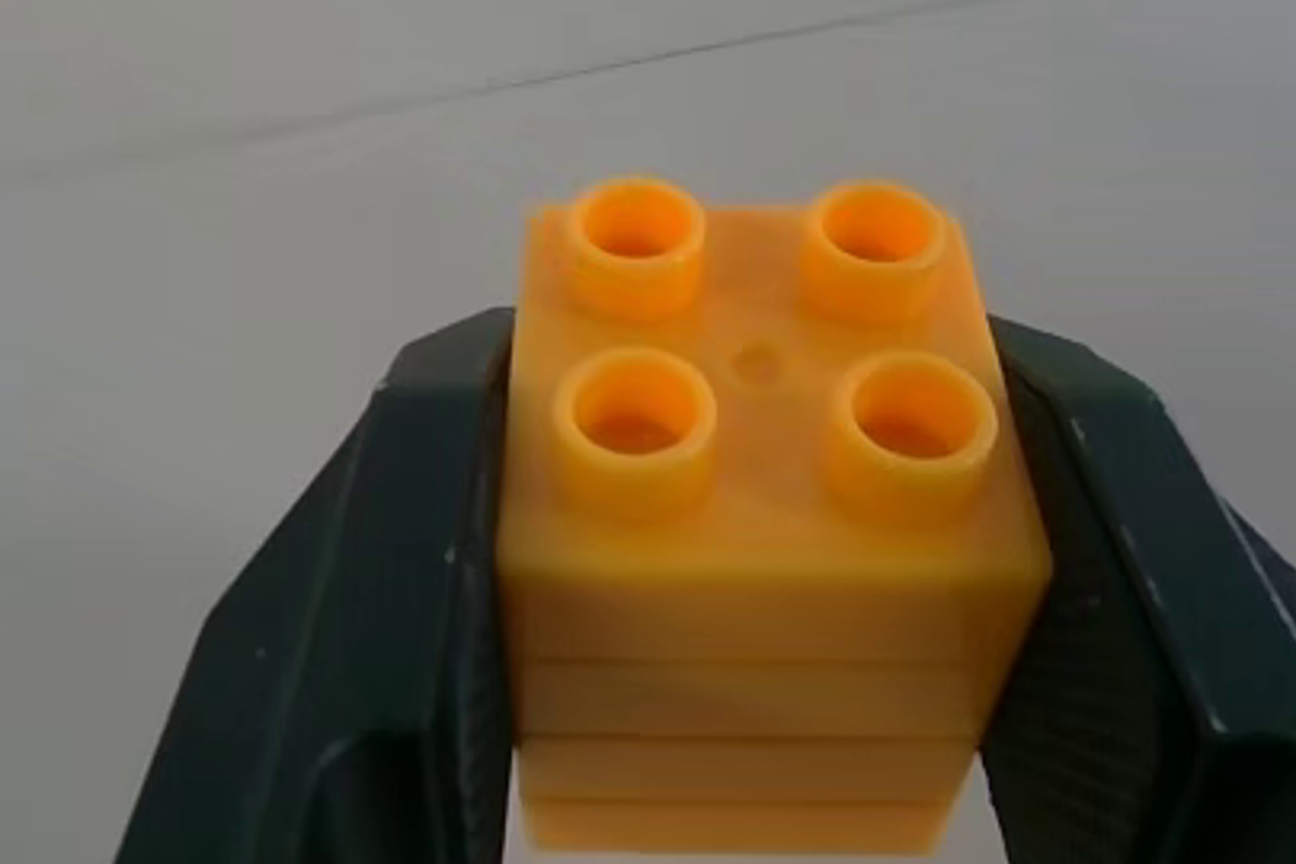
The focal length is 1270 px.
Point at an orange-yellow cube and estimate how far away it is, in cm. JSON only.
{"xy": [769, 497], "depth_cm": 7.3}
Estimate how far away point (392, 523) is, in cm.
6.6
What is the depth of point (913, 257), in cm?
8.7
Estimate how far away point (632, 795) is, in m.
0.084
